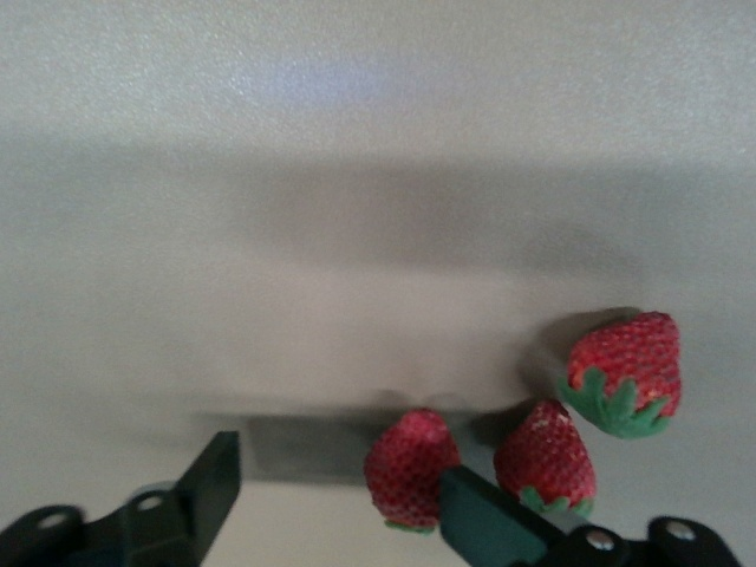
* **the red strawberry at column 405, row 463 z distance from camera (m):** 0.141
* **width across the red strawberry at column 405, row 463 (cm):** 2.4
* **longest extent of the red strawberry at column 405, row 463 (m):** 0.039
